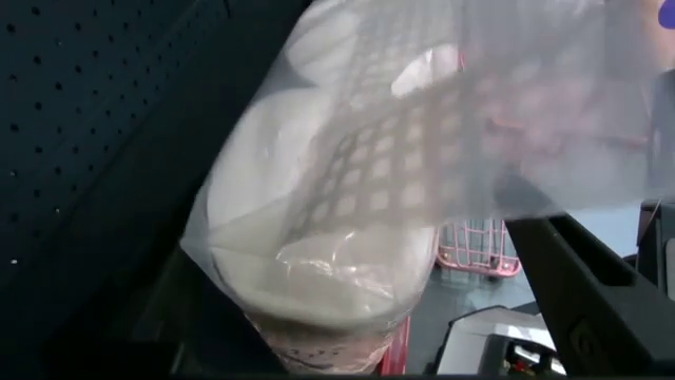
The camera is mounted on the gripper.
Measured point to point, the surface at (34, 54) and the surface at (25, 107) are 45mm apart.
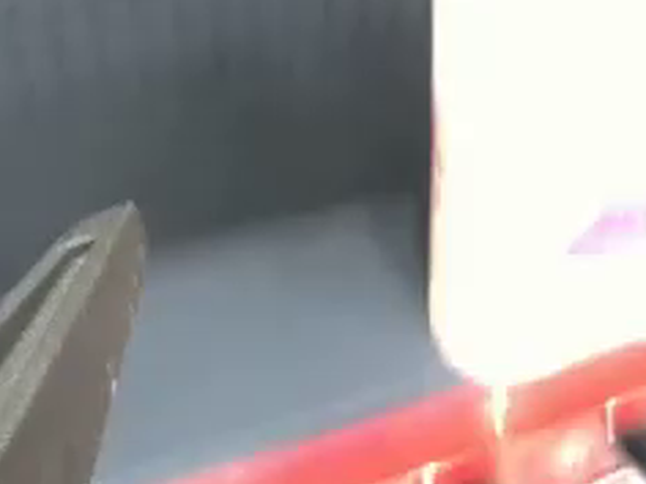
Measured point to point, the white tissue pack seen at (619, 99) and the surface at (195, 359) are 241mm apart.
